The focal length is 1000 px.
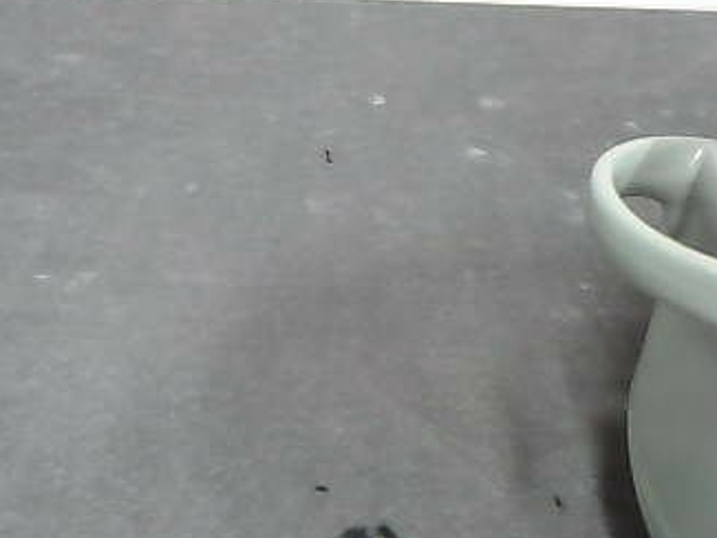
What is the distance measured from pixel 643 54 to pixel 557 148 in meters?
0.18

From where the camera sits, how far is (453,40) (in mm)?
675

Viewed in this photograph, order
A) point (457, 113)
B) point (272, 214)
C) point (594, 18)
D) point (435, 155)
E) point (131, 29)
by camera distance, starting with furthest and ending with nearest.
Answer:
1. point (594, 18)
2. point (131, 29)
3. point (457, 113)
4. point (435, 155)
5. point (272, 214)

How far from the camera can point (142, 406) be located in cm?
33.4

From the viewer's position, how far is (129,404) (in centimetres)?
33.5

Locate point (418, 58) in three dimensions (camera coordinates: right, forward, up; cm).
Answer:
(3.8, 64.6, 13.2)

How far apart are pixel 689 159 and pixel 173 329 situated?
0.683 feet

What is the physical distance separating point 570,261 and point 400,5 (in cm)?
36.6

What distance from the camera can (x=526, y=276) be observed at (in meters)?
0.42

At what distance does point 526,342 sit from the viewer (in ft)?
1.23

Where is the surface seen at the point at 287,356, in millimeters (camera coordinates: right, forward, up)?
(-26, 362, -32)

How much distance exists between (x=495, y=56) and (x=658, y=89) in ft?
0.34

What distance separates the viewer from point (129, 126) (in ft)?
1.75

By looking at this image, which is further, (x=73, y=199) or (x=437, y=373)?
(x=73, y=199)

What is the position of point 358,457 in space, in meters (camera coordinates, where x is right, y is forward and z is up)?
(0.000, 0.315, -0.060)

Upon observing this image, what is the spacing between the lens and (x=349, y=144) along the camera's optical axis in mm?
526

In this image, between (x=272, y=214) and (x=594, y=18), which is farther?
(x=594, y=18)

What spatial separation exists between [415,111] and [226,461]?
0.31 m

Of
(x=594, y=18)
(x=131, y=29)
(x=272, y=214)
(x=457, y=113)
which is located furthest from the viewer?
(x=594, y=18)

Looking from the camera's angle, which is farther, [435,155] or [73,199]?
[435,155]

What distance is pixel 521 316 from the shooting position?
390 millimetres

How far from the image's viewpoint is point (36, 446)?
12.35 inches

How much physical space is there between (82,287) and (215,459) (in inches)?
4.63
